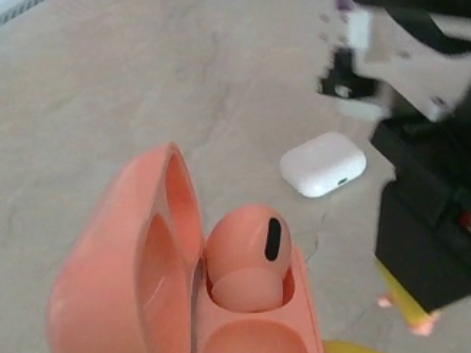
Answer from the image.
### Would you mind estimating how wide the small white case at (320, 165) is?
2.3 inches

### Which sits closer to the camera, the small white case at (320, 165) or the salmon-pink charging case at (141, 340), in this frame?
The salmon-pink charging case

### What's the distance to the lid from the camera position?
2.3 inches

